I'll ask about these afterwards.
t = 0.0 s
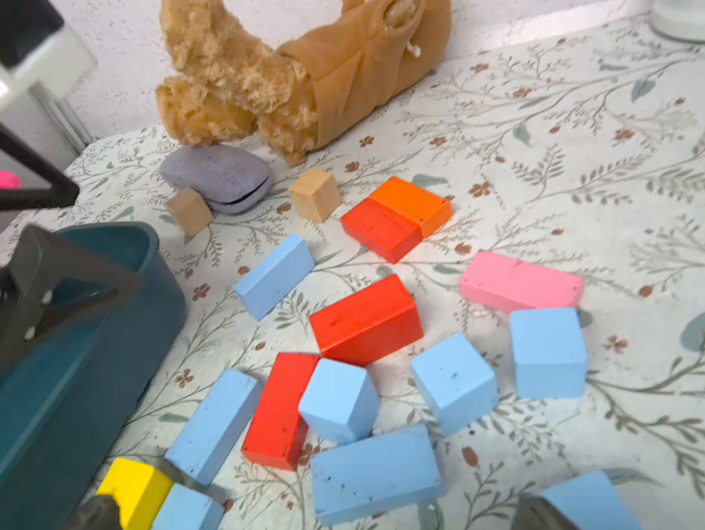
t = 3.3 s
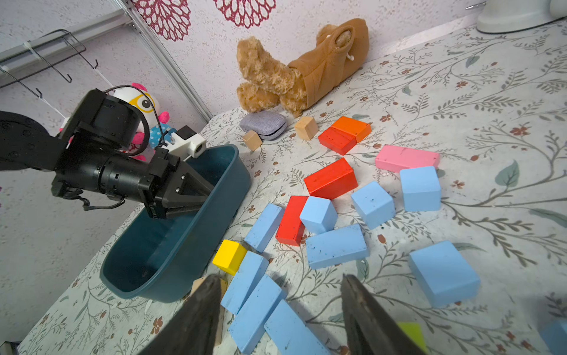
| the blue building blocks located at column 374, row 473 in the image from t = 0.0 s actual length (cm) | 6.0 |
